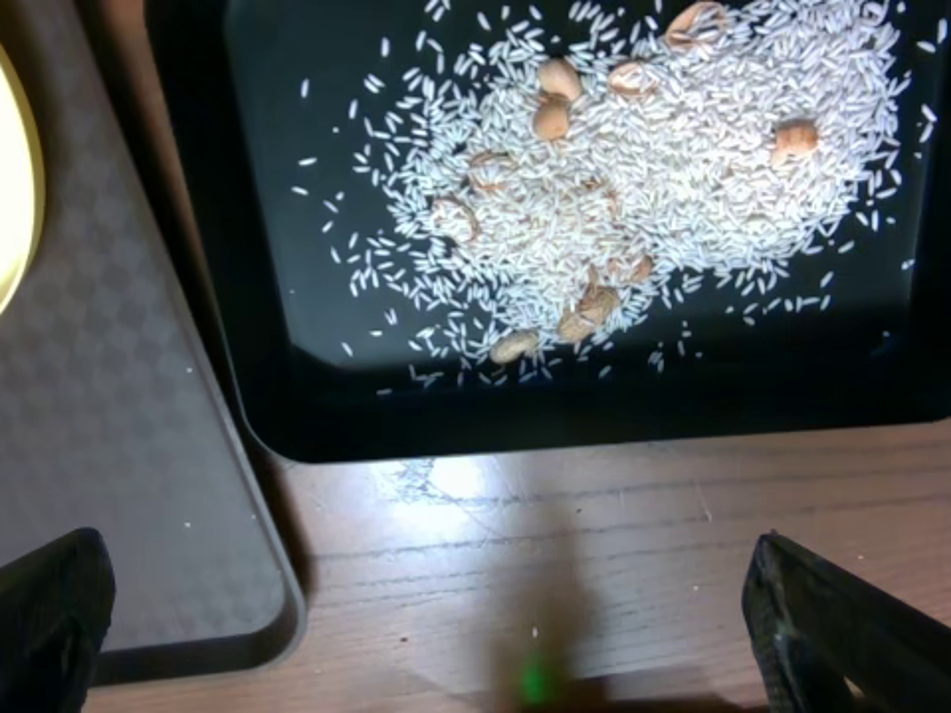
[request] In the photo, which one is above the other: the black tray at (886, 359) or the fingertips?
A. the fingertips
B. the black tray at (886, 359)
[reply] B
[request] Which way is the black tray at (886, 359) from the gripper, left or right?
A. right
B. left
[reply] A
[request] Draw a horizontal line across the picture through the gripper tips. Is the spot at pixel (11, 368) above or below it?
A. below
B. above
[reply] B
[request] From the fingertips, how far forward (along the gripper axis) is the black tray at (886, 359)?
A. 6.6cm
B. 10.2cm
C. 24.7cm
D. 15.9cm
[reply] D
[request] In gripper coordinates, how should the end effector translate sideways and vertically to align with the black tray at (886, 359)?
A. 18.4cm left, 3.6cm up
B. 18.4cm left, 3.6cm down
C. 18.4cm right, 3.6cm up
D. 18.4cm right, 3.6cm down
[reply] D
